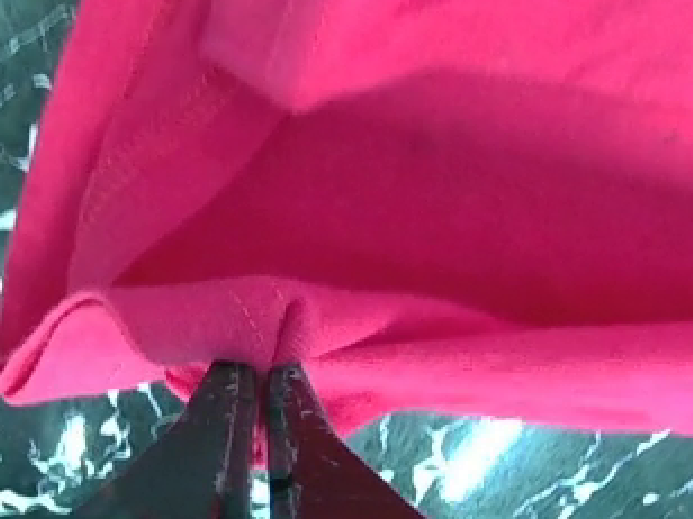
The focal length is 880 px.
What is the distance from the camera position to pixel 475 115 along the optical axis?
0.194m

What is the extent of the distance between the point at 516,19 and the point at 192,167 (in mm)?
72

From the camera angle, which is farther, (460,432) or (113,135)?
(460,432)

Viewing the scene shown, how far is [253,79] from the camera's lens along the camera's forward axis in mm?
166

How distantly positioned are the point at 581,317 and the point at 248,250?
0.089 metres

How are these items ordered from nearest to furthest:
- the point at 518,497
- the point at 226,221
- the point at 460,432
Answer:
the point at 226,221 → the point at 460,432 → the point at 518,497

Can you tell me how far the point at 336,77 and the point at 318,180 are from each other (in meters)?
0.029

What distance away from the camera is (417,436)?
0.284m

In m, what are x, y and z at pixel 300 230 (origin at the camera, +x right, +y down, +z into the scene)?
(-0.010, -0.007, 0.194)

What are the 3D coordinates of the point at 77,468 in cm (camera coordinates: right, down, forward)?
(-8.3, 6.5, 26.5)

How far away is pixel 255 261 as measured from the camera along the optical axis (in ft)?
0.624

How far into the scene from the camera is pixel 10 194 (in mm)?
189

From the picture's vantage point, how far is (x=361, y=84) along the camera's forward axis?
0.582 feet

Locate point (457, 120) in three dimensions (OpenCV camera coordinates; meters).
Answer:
(0.024, -0.031, 0.194)

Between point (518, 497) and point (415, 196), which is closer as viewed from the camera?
point (415, 196)

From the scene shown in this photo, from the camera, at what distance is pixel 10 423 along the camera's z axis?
0.803 ft

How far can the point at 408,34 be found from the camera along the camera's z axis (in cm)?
17.1

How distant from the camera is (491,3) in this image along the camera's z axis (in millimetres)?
172

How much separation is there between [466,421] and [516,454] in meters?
0.032

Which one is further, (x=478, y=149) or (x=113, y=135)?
(x=478, y=149)

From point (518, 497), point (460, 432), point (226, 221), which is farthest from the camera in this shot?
point (518, 497)
